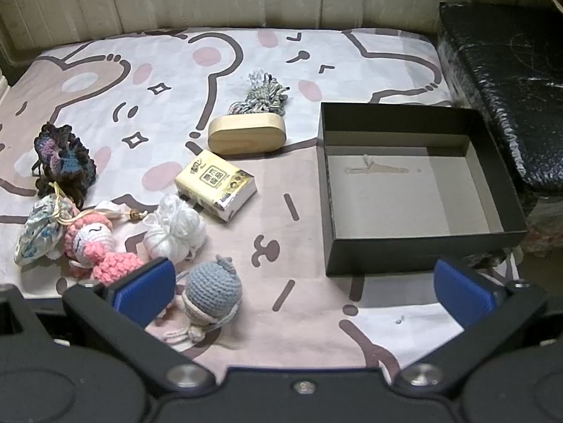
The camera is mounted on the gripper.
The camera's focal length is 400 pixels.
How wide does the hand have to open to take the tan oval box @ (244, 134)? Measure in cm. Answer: It measures about 4.8 cm.
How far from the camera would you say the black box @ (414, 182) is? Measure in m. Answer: It's 0.460 m away.
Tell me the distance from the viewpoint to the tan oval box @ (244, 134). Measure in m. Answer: 0.456 m, roughly.
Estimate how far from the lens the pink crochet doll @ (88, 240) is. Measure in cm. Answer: I'd say 33.6 cm.
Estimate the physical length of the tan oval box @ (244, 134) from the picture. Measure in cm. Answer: Probably 9.0 cm.
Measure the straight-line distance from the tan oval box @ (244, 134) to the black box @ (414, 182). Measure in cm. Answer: Around 20.7 cm, point to point.
